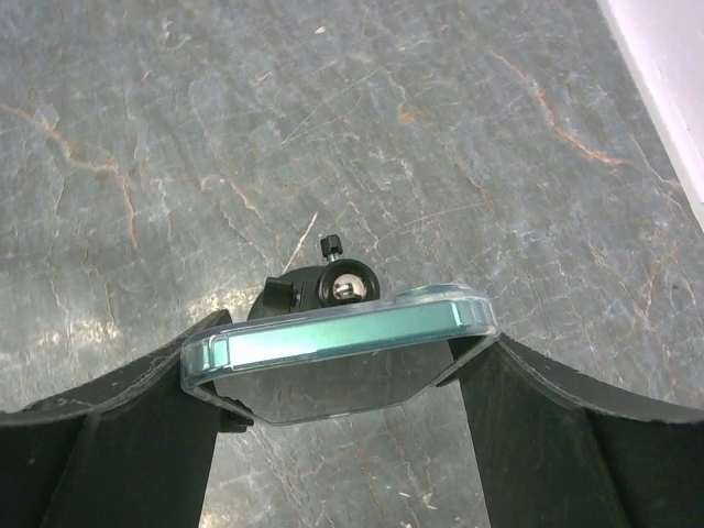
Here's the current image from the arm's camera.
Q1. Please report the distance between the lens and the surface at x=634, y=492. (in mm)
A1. ~61 mm

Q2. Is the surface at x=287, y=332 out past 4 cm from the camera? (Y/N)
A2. Y

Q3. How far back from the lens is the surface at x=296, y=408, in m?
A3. ~0.134 m

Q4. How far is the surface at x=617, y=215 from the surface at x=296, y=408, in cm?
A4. ~40.0 cm

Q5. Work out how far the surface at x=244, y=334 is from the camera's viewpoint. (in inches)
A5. ~3.6 in

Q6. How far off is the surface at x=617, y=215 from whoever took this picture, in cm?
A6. ~41.0 cm

